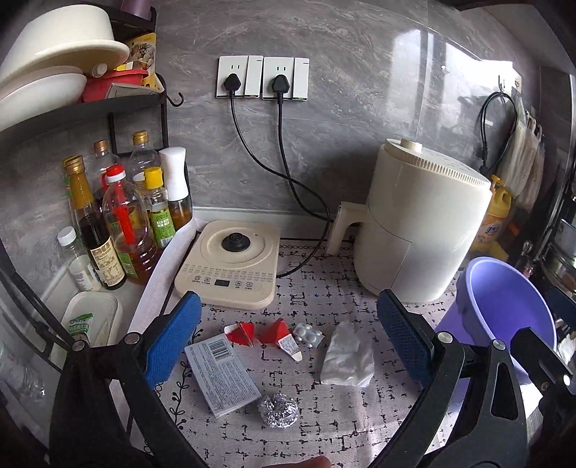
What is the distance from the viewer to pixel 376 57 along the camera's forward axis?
32.0 cm

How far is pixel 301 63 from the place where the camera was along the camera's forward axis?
329 mm

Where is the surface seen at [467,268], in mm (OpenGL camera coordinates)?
(217, -46, -199)

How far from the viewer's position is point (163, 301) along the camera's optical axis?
12.78 inches

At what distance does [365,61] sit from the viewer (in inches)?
12.89

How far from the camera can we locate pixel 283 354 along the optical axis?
277 mm

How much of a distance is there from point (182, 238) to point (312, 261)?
0.913ft

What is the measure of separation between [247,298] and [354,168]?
34.6 centimetres

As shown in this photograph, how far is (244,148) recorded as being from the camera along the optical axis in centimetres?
43.2

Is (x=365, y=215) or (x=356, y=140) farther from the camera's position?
(x=356, y=140)

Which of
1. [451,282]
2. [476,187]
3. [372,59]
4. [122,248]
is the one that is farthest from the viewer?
[451,282]

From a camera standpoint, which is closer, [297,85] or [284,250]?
[297,85]

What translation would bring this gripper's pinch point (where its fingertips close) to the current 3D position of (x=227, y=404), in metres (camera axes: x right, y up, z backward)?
(-0.069, -0.163, -0.058)

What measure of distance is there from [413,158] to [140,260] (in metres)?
0.460

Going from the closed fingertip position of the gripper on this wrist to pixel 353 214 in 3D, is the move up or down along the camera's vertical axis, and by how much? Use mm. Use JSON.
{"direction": "up", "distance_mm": 64}

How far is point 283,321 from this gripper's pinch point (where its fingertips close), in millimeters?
189

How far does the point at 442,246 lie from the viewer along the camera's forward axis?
28.0 cm

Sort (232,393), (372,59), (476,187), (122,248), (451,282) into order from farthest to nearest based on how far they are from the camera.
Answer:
1. (451,282)
2. (372,59)
3. (122,248)
4. (476,187)
5. (232,393)

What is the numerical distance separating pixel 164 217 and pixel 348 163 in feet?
1.293

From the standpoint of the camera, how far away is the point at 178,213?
0.417 m

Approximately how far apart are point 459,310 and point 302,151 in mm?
395

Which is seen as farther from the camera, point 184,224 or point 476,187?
point 184,224

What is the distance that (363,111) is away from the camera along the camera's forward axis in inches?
15.31

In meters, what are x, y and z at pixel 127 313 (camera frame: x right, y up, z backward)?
(-0.277, -0.142, -0.289)

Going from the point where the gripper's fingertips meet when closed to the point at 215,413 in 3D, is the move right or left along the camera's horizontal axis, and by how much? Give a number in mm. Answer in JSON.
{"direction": "left", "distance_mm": 82}

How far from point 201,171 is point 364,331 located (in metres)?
0.451

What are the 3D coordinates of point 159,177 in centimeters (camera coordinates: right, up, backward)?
(-23.0, 9.6, -34.2)
